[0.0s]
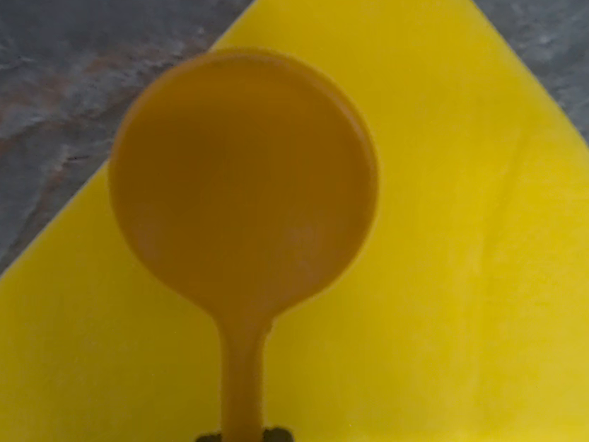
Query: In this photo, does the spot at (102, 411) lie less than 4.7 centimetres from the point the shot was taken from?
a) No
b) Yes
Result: a) No
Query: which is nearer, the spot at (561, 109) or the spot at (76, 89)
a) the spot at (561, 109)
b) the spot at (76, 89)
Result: b) the spot at (76, 89)
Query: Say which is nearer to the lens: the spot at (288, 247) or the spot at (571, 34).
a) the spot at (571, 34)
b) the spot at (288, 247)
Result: b) the spot at (288, 247)
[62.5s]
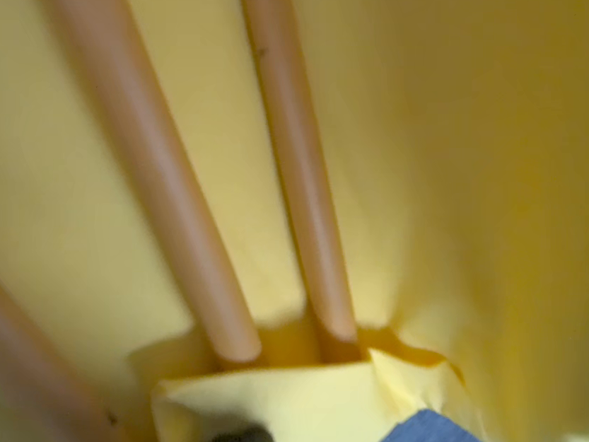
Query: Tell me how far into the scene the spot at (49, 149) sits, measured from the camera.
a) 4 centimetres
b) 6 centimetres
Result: b) 6 centimetres
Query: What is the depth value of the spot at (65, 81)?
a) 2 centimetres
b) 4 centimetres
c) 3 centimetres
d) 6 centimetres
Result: d) 6 centimetres
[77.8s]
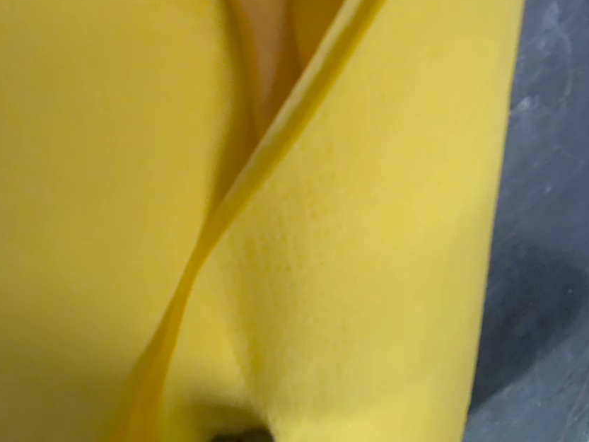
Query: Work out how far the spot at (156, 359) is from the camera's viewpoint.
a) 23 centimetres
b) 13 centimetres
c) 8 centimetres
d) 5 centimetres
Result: c) 8 centimetres
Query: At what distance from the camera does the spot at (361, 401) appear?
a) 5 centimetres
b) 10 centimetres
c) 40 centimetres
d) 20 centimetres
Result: b) 10 centimetres
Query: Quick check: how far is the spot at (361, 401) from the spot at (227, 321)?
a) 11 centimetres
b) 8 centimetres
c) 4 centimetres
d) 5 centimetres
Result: c) 4 centimetres
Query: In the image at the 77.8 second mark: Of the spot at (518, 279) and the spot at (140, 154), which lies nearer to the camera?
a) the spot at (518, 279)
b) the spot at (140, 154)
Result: b) the spot at (140, 154)
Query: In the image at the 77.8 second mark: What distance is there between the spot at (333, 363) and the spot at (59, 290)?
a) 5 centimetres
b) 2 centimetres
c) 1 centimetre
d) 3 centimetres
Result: a) 5 centimetres
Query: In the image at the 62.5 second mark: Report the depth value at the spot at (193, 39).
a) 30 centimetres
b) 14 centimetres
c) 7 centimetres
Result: c) 7 centimetres
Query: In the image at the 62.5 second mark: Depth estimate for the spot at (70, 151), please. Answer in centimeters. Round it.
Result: 6 centimetres
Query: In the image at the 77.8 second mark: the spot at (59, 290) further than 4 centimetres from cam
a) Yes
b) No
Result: a) Yes
